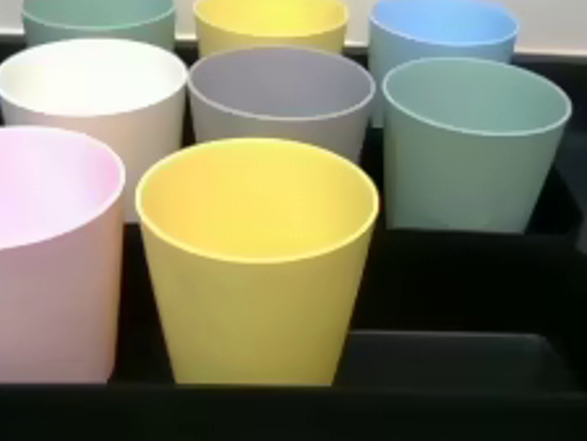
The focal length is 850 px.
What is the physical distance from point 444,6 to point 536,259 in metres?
0.179

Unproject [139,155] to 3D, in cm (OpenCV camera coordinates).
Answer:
(-6.1, -2.6, 33.8)

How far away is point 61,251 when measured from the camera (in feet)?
0.830

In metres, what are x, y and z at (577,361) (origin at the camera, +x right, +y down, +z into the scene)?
(0.113, 0.056, 0.330)

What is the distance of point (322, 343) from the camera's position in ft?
0.883

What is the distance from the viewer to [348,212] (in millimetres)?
278

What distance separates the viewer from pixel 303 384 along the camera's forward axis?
0.910ft

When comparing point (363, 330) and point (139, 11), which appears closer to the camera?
point (363, 330)

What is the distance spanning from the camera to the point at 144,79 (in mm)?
370

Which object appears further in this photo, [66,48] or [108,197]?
[66,48]

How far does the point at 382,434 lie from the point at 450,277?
8.8 centimetres

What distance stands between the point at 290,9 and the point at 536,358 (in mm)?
230

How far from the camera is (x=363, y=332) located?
351 millimetres

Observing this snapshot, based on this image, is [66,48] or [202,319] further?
[66,48]

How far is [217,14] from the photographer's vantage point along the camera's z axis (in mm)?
446

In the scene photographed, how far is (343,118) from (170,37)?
149mm

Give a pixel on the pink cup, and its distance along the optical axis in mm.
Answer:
(3, 254), 241 mm

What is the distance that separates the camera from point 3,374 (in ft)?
0.900
